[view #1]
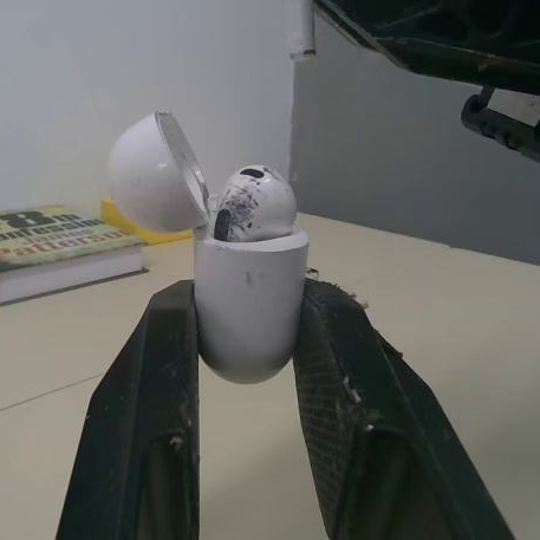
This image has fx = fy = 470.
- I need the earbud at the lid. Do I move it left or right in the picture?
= left
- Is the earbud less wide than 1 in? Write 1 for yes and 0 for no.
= 1
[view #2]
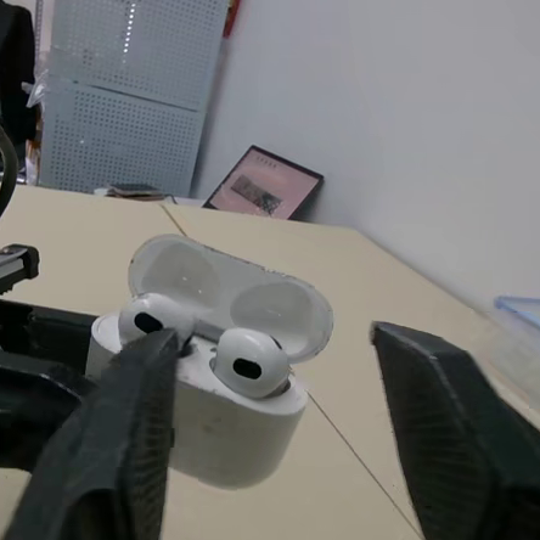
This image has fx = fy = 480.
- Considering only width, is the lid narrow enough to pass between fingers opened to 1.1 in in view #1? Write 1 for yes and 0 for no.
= 1
